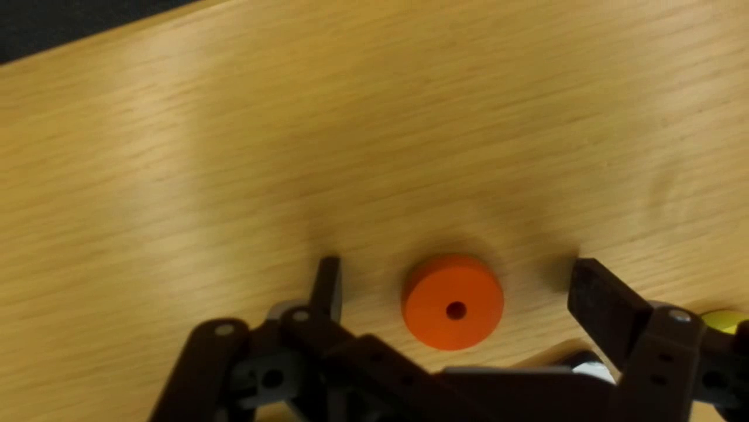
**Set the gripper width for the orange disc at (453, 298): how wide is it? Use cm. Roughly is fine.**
approx. 4 centimeters

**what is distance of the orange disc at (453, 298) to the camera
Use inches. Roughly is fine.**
approx. 6 inches

